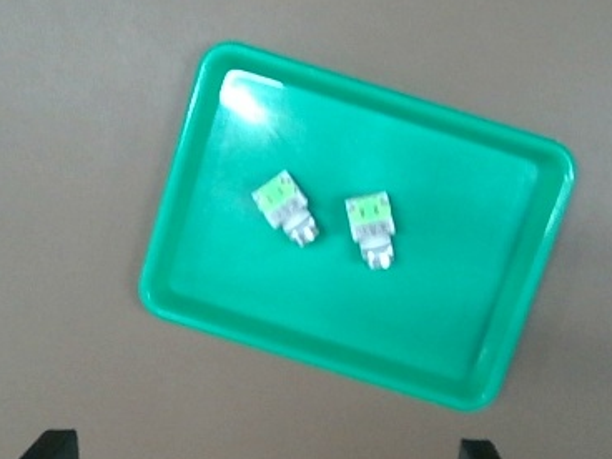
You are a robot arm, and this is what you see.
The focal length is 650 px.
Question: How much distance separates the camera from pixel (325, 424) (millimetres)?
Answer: 615 millimetres.

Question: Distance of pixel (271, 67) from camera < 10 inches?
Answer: No.

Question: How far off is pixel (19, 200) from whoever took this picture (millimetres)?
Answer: 596 millimetres.

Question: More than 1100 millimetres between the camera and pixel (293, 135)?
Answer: No.

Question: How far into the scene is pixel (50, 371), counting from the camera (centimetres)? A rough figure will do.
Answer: 62 centimetres.

